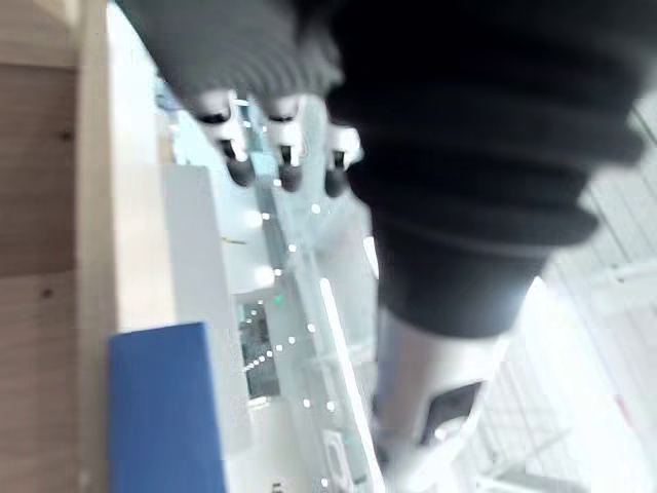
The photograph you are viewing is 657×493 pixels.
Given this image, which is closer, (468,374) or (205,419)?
(468,374)

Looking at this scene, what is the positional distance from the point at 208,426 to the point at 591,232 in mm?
134

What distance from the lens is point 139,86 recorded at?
20.9cm

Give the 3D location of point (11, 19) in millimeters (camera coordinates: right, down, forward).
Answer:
(-162, -116, 148)

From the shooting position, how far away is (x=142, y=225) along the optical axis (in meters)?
0.17

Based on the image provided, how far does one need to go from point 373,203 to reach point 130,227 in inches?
5.69

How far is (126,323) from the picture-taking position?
137mm

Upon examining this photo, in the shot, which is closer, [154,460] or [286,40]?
[286,40]

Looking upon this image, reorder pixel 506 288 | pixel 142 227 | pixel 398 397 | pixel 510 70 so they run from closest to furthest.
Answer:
pixel 510 70 → pixel 506 288 → pixel 398 397 → pixel 142 227

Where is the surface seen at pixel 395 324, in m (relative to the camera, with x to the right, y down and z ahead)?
(0.020, 0.023, 0.103)

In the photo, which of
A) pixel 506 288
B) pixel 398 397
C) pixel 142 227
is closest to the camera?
pixel 506 288

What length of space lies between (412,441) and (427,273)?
0.07 metres

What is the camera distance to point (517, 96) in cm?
4.6

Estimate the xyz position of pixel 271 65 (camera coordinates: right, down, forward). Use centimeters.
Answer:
(-1.5, -4.5, 7.4)

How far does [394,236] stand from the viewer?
0.216ft

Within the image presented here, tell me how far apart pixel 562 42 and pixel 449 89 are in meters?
0.01

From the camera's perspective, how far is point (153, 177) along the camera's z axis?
20.6 centimetres

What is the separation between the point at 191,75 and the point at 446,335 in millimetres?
101

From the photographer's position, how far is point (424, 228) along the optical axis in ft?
0.20

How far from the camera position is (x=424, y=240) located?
0.09 m

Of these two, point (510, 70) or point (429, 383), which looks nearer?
point (510, 70)

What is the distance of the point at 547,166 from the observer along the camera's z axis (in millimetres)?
51
